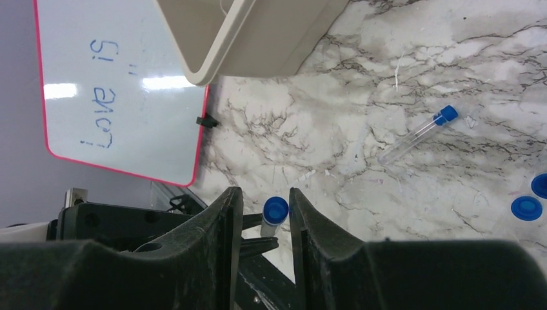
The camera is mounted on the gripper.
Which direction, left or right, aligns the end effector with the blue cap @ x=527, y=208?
right

